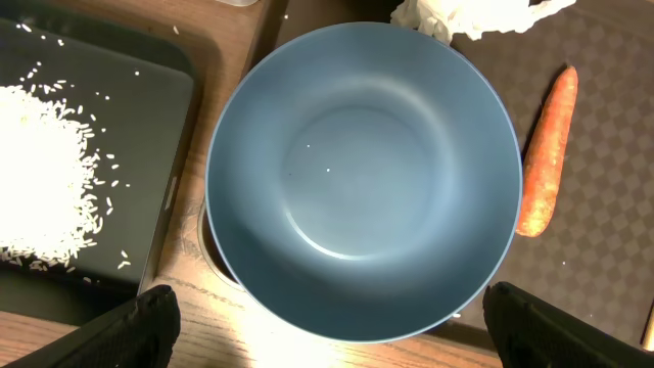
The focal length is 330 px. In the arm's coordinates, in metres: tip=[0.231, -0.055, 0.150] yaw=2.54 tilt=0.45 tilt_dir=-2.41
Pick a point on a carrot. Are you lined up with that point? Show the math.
Carrot: at (544, 163)
Spot straight below the gripper: (304, 224)
Gap right in the image ≈ 0.176 m
Gap up in the image ≈ 0.048 m
Image right, in the arm's axes = (cos(yaw), sin(yaw)) = (cos(2.54), sin(2.54)) = (-0.824, 0.566)
Image up, in the arm's axes = (-sin(yaw), cos(yaw)) = (-0.566, -0.824)
Move = gap right × image right + gap up × image up = 0.176 × (-0.824, 0.566) + 0.048 × (-0.566, -0.824) = (-0.172, 0.060) m
Goal = tip + move = (0.231, -0.055) + (-0.172, 0.060) = (0.059, 0.005) m
Distance to move = √((-0.172)² + 0.060²) = 0.182 m
Lined up (within 0.02 m)? 0.182 ≥ 0.02, so no
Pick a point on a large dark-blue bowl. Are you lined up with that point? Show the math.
Large dark-blue bowl: at (364, 173)
Spot straight below the gripper: (304, 224)
Gap right in the image ≈ 0.046 m
Gap up in the image ≈ 0.040 m
Image right, in the arm's axes = (cos(yaw), sin(yaw)) = (cos(2.54), sin(2.54)) = (-0.824, 0.566)
Image up, in the arm's axes = (-sin(yaw), cos(yaw)) = (-0.566, -0.824)
Move = gap right × image right + gap up × image up = 0.046 × (-0.824, 0.566) + 0.040 × (-0.566, -0.824) = (-0.061, -0.007) m
Goal = tip + move = (0.231, -0.055) + (-0.061, -0.007) = (0.170, -0.062) m
Distance to move = √((-0.061)² + (-0.007)²) = 0.061 m
Lined up (within 0.02 m)? 0.061 ≥ 0.02, so no
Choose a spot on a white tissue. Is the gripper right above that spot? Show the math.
White tissue: at (441, 18)
Spot straight below the gripper: (304, 224)
Gap right in the image ≈ 0.095 m
Gap up in the image ≈ 0.149 m
Image right, in the arm's axes = (cos(yaw), sin(yaw)) = (cos(2.54), sin(2.54)) = (-0.824, 0.566)
Image up, in the arm's axes = (-sin(yaw), cos(yaw)) = (-0.566, -0.824)
Move = gap right × image right + gap up × image up = 0.095 × (-0.824, 0.566) + 0.149 × (-0.566, -0.824) = (-0.163, -0.069) m
Goal = tip + move = (0.231, -0.055) + (-0.163, -0.069) = (0.068, -0.124) m
Distance to move = √((-0.163)² + (-0.069)²) = 0.177 m
Lined up (within 0.02 m)? 0.177 ≥ 0.02, so no
